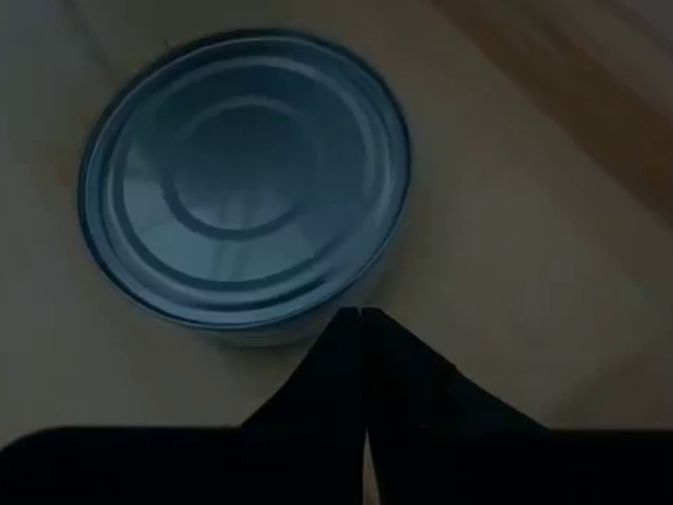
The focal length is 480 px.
Input: What vertical jog, in the gripper frame, puts the fingertips in line with the blue-grey tin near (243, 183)? (in m) Format: JSON Use signs: + is down.
Output: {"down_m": -0.028}
Input: How much reach is still needed along the approach axis to get level with the blue-grey tin? (in m) Format: JSON
Output: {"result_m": 0.020}
Input: how far left-right is the blue-grey tin relative to the hand
(in m) Format: JSON Positive means right.
Output: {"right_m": -0.029}
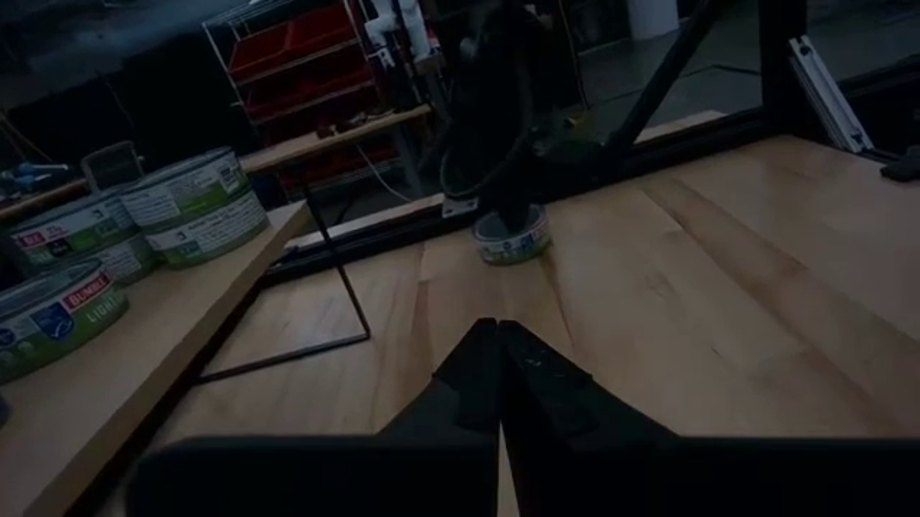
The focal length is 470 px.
Input: How much reach is still needed along the approach axis to get level with the green-labelled tin near (203, 181)? (in m) Format: JSON
Output: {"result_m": 0.222}
Input: how far left-right is the green-labelled tin near (203, 181) relative to the hand
(in m) Format: JSON Use signs: + is right.
Output: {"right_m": -0.191}
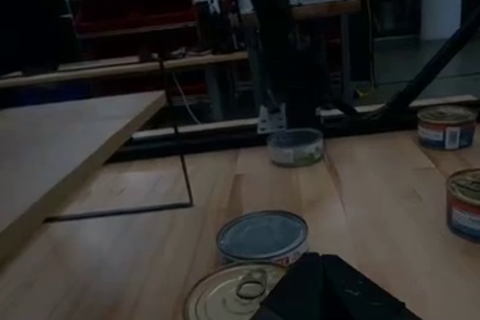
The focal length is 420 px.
Input: How much reach is still needed along the approach axis to get level with the plain grey-top tin near (264, 235)? (in m) Format: JSON
Output: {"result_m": 0.255}
Input: how far left-right is the plain grey-top tin near (264, 235) relative to the hand
(in m) Format: JSON Count right as positive.
Output: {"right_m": -0.033}
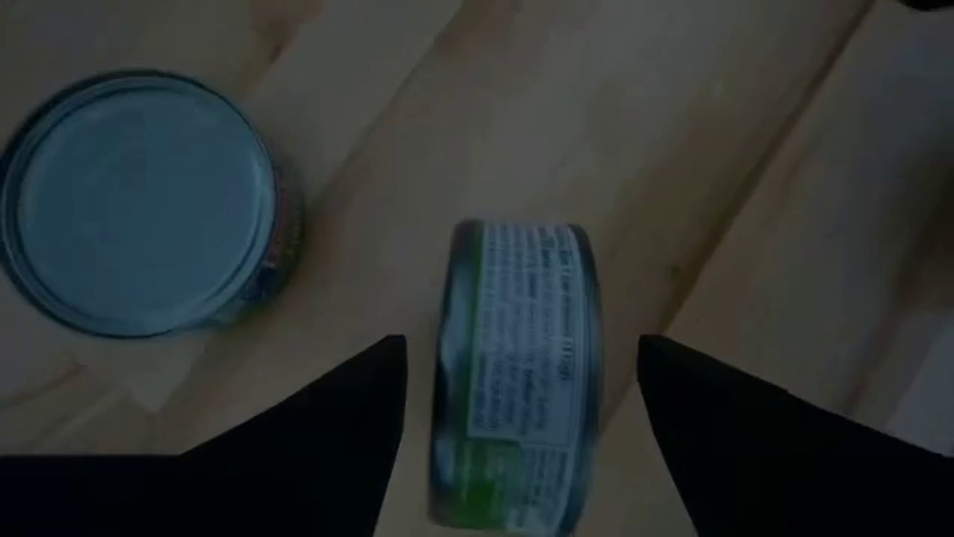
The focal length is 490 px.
Input: How much reach is still needed along the approach axis to get level with the blue-grey-topped tin near (151, 203)? (in m) Format: JSON
Output: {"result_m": 0.047}
Input: how far left-right is the blue-grey-topped tin near (151, 203) relative to the hand
(in m) Format: JSON Use signs: + is right.
Output: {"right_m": -0.110}
